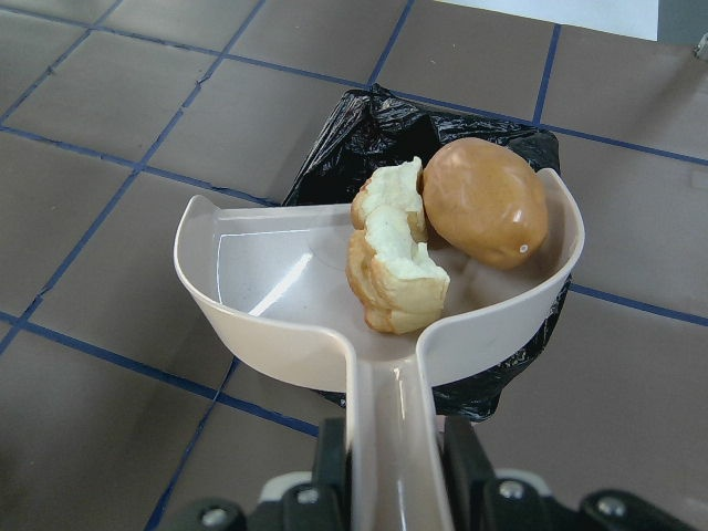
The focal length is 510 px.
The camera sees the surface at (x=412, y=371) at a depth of 19 centimetres.
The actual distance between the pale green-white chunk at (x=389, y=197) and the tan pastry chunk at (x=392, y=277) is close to 6 centimetres.
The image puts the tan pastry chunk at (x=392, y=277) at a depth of 27 centimetres.
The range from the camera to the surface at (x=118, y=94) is 73 centimetres.
